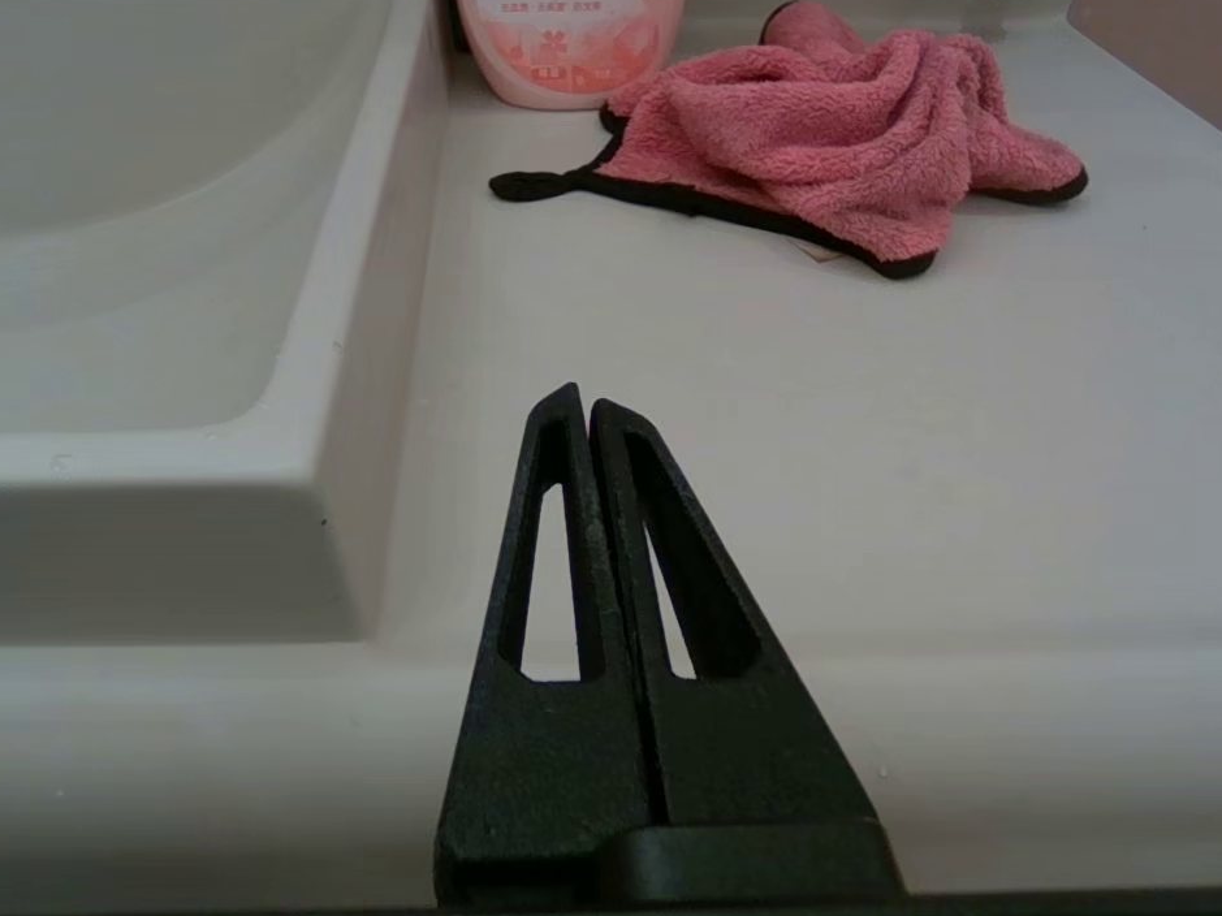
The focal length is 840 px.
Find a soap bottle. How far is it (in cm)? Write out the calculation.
Pixel: (569, 37)
Edges: (469, 46), (674, 46)
Apparent size = 674 − 469 = 205 px
True size ≈ 9.7 cm
Depth = focal length × true size ÷ apparent size = 840 × 9.7 ÷ 205 = 39.7 cm
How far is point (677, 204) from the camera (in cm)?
33.3
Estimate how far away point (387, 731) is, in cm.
17.8
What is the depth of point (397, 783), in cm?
17.4
